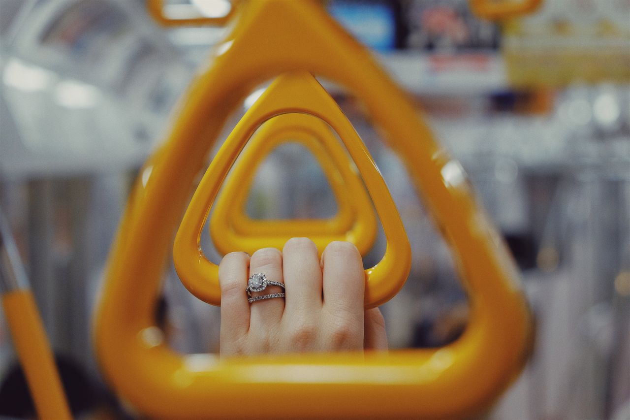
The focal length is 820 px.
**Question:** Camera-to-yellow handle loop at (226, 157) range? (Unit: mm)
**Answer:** Around 429 mm

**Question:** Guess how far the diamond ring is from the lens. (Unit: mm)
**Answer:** Around 435 mm

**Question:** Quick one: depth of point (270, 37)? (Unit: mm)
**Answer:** Around 408 mm

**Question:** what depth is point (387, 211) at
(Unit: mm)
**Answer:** Around 421 mm

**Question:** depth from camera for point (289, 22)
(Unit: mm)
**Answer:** Around 408 mm

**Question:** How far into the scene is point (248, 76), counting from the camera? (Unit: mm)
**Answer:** Around 412 mm

